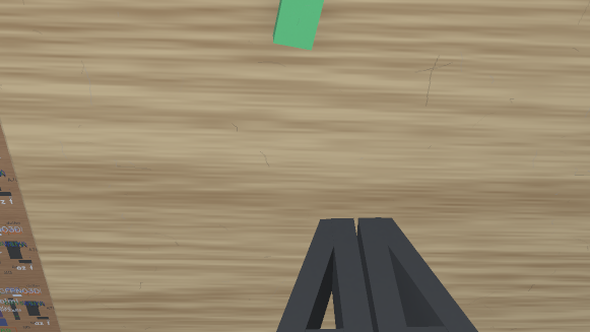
The camera is separated from the block at (299, 13) by 0.266 meters.
The vector from point (471, 159) to the block at (299, 13) has a length of 0.146 meters.
The distance of point (423, 236) from point (232, 118) is about 0.156 meters.
For point (530, 313) versus point (397, 176), the deeper object is point (530, 313).
From where the picture was taken, point (423, 236) is about 0.369 meters away.
The z-distance from the camera to point (471, 159) is 0.335 meters.
Measured from the camera, the closer of point (232, 118) and point (97, 304) is point (232, 118).
